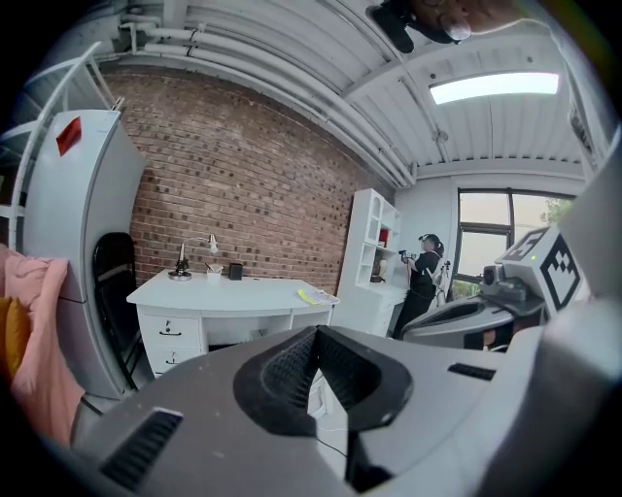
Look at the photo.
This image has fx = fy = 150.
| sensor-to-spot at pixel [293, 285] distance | 122 cm. |
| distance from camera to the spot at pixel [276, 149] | 121 cm. |
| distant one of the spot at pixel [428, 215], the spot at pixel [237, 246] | The spot at pixel [428, 215]. |
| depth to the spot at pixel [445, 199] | 191 cm. |
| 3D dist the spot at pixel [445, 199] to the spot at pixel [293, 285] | 277 cm. |
